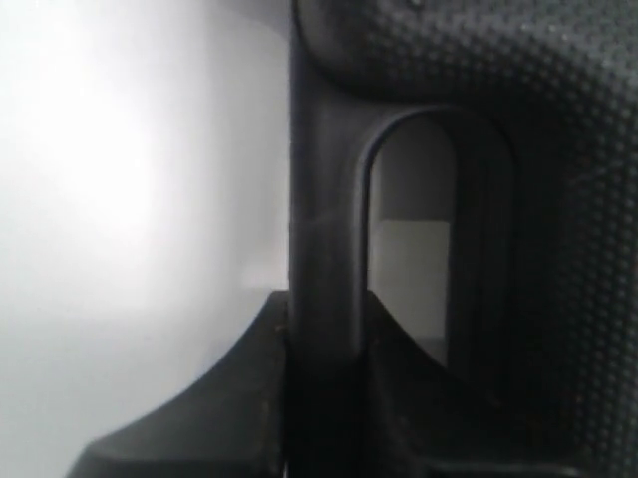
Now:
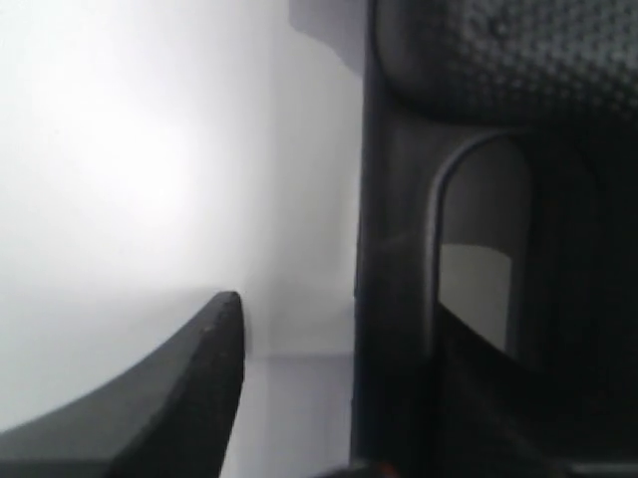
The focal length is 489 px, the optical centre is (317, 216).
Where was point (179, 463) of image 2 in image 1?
on the gripper
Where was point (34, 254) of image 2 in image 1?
out of view
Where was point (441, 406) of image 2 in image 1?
on the gripper
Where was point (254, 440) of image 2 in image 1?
out of view
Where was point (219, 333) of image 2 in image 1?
on the gripper
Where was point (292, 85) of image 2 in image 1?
out of view
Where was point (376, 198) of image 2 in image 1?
moved
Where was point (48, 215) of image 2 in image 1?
out of view
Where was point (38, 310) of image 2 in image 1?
out of view
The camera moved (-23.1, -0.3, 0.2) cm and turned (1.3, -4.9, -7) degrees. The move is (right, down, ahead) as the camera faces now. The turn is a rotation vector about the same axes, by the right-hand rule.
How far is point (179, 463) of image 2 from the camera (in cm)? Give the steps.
Match in image 1: it moves with the camera, so can't triangulate
Estimated depth ≈ 7.0 cm
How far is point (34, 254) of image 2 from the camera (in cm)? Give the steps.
Match in image 1: out of view, so can't triangulate
Estimated depth ≈ 12.7 cm
